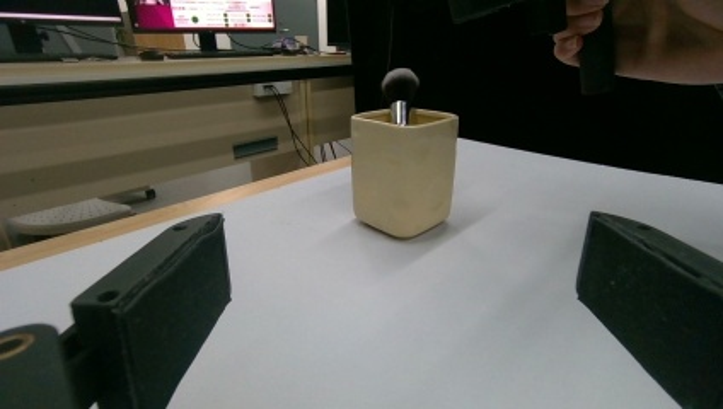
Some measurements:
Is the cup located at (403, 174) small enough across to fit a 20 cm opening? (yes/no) Yes
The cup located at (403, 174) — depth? Depth: 32.1 cm.
